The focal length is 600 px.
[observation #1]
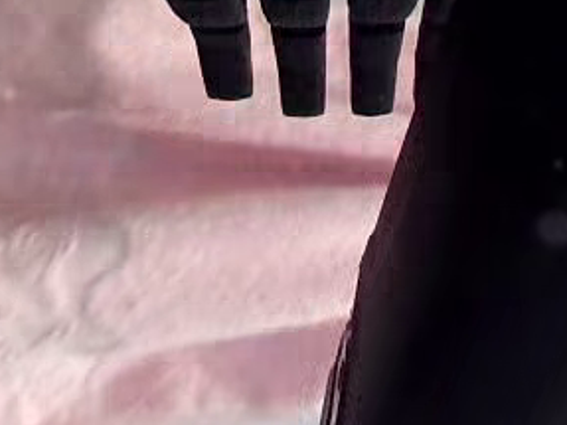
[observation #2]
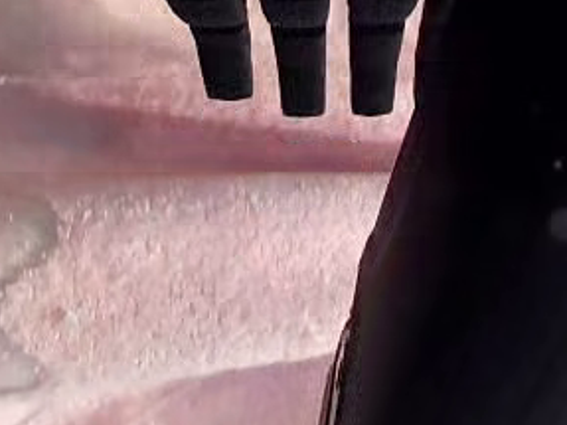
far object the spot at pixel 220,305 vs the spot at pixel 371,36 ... the spot at pixel 220,305
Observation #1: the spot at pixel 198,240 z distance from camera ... 26.1 cm
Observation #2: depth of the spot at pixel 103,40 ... 22.3 cm
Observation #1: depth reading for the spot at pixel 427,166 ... 5.0 cm
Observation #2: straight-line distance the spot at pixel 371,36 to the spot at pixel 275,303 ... 10.7 cm
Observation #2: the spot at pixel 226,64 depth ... 14.6 cm
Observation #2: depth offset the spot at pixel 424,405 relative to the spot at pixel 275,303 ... -15.4 cm
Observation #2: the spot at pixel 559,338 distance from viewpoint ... 4.7 cm
